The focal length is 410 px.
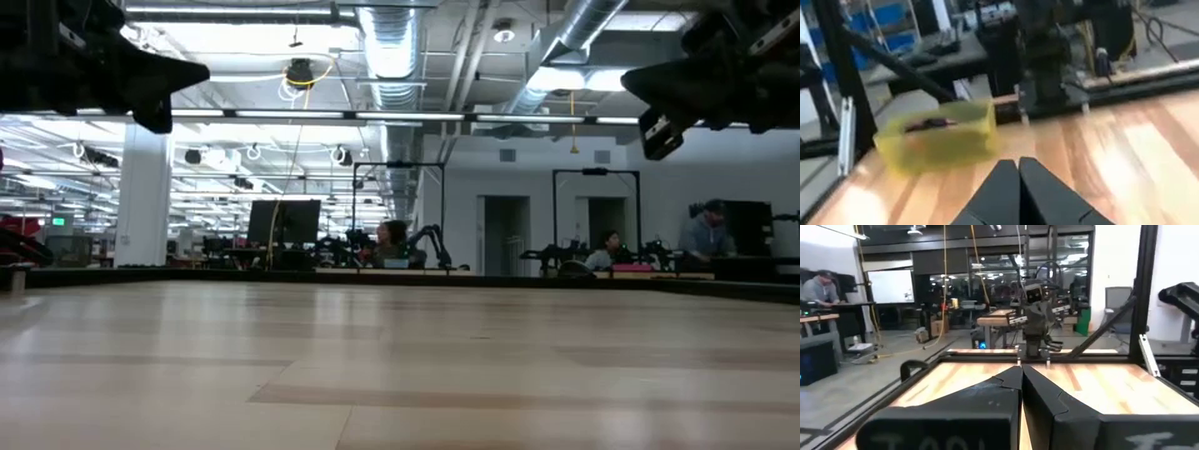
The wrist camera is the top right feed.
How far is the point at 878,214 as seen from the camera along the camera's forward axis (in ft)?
1.730

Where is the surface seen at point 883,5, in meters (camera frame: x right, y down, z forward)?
(-1.459, -1.337, 4.955)

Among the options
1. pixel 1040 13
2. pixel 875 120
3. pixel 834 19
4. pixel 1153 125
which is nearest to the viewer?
pixel 1040 13

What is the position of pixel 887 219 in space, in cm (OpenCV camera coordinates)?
(-14.4, 13.6, 50.9)

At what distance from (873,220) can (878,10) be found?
4871 millimetres

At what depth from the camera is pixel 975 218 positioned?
0.232ft

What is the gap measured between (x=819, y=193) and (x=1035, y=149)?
13.73 inches

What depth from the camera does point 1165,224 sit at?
1.302ft

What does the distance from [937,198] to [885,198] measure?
0.085 meters

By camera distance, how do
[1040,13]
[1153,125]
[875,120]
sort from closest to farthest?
[1040,13] < [1153,125] < [875,120]

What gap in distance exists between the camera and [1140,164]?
1.681 feet

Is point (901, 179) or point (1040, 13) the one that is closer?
point (1040, 13)

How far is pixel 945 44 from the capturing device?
4.055 ft

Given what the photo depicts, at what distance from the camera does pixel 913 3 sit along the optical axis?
202.0 cm

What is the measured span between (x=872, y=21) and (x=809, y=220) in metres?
4.834

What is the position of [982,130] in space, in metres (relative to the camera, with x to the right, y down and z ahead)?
(-0.026, 0.025, 0.593)

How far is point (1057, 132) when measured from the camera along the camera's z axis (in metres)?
0.659

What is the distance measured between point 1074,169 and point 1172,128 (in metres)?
0.162

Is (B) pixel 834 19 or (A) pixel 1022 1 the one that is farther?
(B) pixel 834 19

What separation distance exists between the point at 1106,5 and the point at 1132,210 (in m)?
0.284

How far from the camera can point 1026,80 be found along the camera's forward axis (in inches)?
34.65

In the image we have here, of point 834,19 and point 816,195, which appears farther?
point 834,19

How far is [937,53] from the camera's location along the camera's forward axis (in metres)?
1.204
